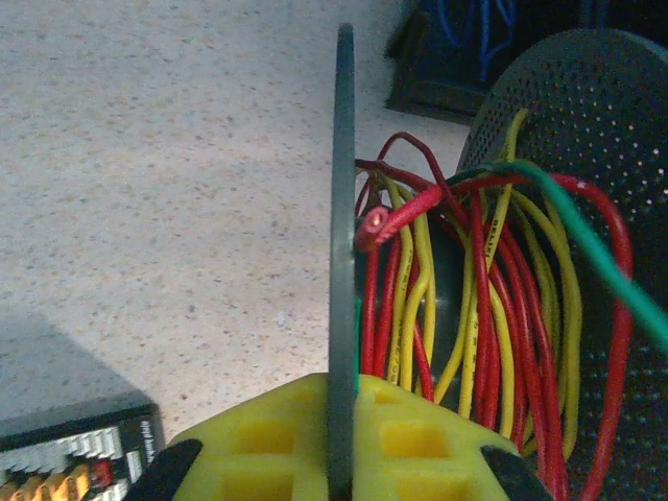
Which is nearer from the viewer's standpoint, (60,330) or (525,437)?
(525,437)

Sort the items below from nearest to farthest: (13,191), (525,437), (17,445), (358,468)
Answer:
1. (358,468)
2. (525,437)
3. (17,445)
4. (13,191)

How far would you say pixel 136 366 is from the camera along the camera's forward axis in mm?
282

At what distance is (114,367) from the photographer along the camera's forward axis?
11.00 inches

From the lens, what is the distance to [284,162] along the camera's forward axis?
1.009 ft

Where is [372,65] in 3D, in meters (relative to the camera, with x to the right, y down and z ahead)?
(0.031, -0.148, 0.324)

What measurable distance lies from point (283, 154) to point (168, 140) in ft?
0.273

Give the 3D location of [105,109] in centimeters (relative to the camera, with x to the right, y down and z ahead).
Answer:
(-16.2, -10.0, 28.6)

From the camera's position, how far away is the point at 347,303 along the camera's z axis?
5.4 cm

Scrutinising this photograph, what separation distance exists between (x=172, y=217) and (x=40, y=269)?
9.3 centimetres

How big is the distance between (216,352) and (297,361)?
6.0 cm

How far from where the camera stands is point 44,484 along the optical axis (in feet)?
0.804

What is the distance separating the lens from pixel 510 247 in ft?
0.403

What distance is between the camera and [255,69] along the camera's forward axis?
0.307m

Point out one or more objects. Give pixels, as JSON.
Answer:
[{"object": "spool", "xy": [484, 303]}, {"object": "black box", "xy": [438, 78]}]

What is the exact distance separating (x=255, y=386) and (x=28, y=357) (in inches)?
6.00

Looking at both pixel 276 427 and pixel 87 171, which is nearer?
pixel 276 427

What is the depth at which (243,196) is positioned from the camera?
30.1 cm
